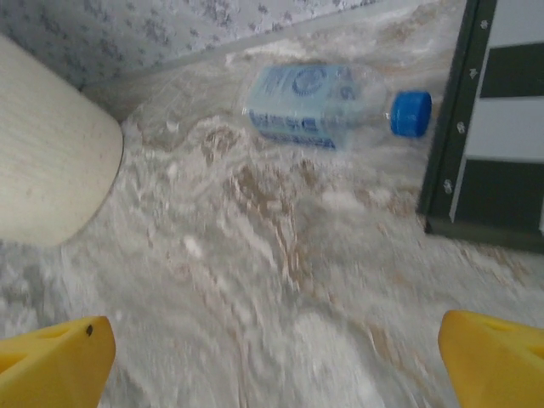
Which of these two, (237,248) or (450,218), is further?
(237,248)

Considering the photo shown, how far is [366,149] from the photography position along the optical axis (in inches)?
10.84

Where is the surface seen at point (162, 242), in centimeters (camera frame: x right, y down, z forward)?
(-11.9, 4.1, 35.8)

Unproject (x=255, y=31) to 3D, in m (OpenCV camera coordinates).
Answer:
(-0.023, -0.227, 0.432)

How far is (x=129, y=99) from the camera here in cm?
51.8

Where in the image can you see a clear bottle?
(310, 105)

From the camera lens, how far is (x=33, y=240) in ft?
1.438

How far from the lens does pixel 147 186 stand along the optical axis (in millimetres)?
409

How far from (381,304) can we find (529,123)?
14.0 centimetres

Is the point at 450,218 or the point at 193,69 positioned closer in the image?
the point at 450,218

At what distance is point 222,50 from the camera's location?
1.456 feet

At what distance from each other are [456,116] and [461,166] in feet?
0.116

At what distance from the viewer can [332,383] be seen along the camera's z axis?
223 mm

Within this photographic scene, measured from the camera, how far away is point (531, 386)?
6.2 cm

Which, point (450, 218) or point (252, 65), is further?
point (252, 65)

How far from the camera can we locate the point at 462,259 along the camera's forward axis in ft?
0.693

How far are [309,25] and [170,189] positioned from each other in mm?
252

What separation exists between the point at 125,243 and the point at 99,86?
1.271 ft
